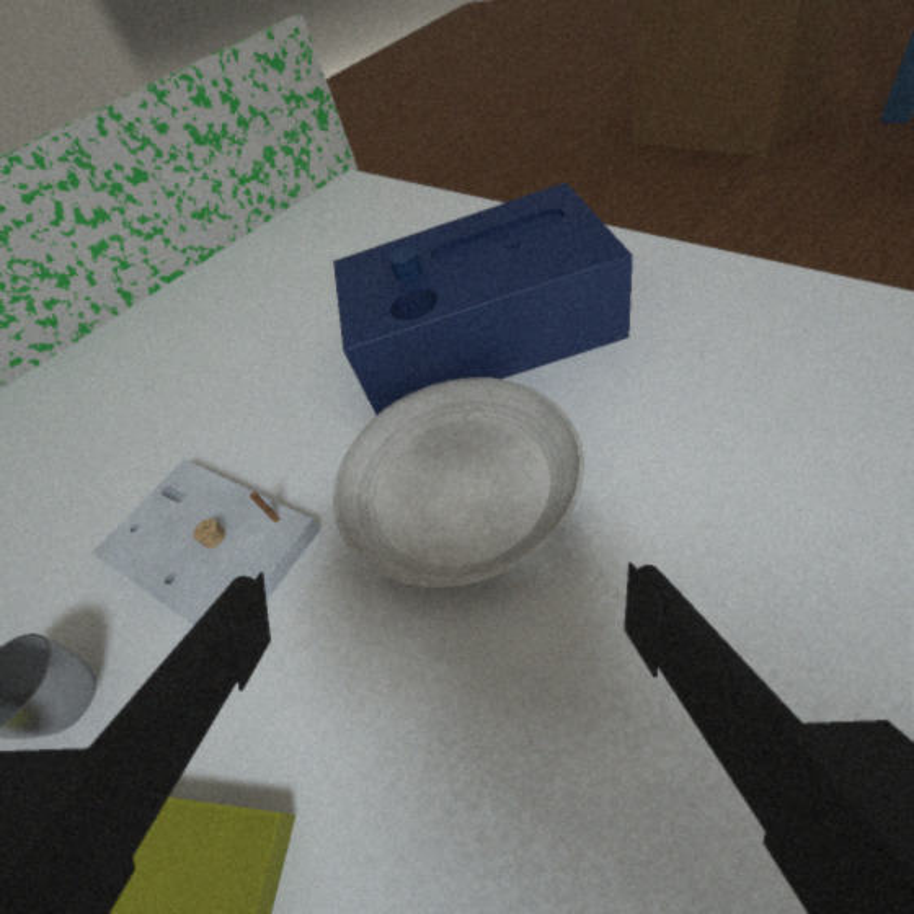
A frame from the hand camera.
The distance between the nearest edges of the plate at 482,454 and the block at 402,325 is 0.7 centimeters.
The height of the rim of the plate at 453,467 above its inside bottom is 2.0 centimeters.
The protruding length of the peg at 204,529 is 1.0 centimeters.
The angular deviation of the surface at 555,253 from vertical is 90 degrees.
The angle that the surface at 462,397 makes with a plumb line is 43 degrees.
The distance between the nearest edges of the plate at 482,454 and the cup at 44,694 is 16.1 centimeters.
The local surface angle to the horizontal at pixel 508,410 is 42 degrees.
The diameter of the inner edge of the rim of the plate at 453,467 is 15.1 centimeters.
